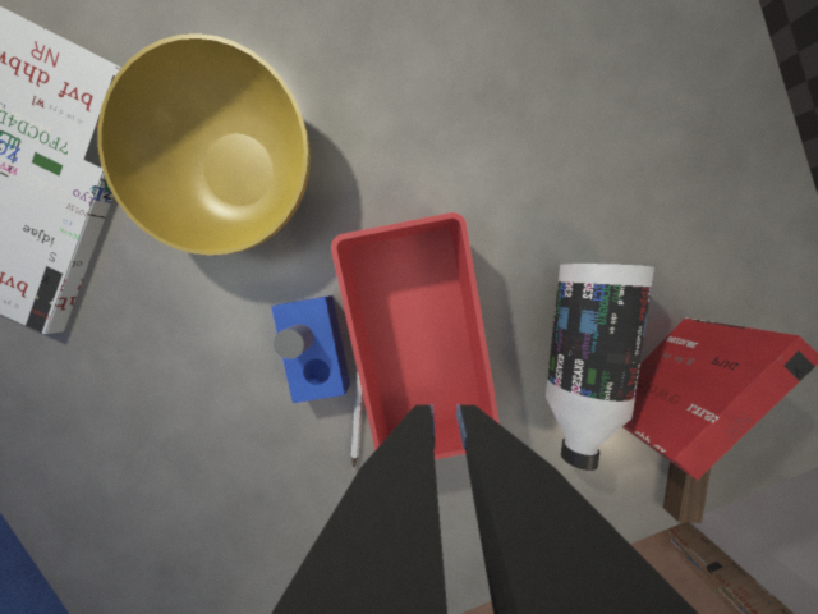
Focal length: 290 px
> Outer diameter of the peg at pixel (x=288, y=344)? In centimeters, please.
2.5
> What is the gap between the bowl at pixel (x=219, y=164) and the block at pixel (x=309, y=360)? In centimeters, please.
5.2
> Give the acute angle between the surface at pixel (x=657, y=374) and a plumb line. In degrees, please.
0
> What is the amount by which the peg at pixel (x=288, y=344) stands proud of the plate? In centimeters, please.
2.5
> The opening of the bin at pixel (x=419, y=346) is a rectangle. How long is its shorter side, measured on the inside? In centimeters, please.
9.7
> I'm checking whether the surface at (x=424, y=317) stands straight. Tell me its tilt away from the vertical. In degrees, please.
90
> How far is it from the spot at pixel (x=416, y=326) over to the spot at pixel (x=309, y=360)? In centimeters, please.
10.2
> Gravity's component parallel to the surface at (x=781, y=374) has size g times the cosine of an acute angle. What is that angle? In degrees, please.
90
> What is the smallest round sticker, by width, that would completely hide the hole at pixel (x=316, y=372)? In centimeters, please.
2.5
